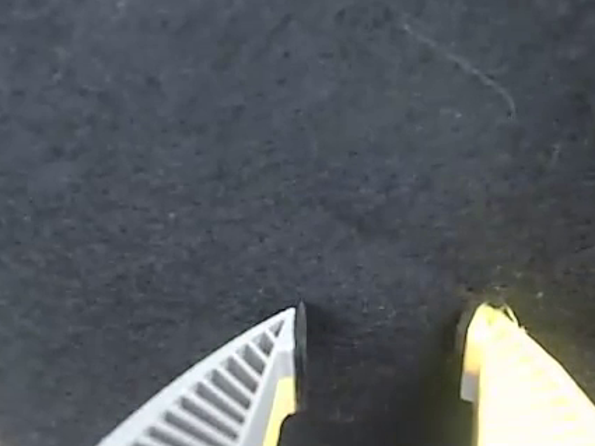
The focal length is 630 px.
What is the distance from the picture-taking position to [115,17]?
14.0cm

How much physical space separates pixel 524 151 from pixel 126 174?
9.1cm

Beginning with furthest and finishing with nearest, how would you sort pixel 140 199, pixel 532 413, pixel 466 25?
1. pixel 140 199
2. pixel 466 25
3. pixel 532 413

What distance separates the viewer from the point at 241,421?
0.103m

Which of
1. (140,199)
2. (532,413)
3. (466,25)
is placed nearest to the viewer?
(532,413)

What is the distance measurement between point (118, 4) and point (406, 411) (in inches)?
4.43

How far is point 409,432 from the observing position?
15.3cm

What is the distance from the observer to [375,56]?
13.3 centimetres

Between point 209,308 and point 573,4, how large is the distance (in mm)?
107

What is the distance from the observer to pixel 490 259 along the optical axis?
144mm

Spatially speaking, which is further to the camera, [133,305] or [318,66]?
[133,305]

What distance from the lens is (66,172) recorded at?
155 mm

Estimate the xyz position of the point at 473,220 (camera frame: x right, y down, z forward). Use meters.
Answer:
(0.040, -0.001, 0.141)

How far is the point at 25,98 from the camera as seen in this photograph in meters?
0.150

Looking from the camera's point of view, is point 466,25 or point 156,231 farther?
point 156,231

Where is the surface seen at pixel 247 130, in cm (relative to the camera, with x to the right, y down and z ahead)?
(-1.1, -2.1, 14.3)

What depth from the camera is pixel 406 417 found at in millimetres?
151

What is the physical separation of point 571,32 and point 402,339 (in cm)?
7.9

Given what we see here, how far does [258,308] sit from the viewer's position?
0.159 meters

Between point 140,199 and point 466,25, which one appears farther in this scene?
point 140,199

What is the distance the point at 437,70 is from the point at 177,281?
0.081 metres

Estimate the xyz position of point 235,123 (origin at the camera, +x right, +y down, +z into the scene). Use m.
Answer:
(-0.014, -0.022, 0.143)

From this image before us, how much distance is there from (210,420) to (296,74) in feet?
0.243
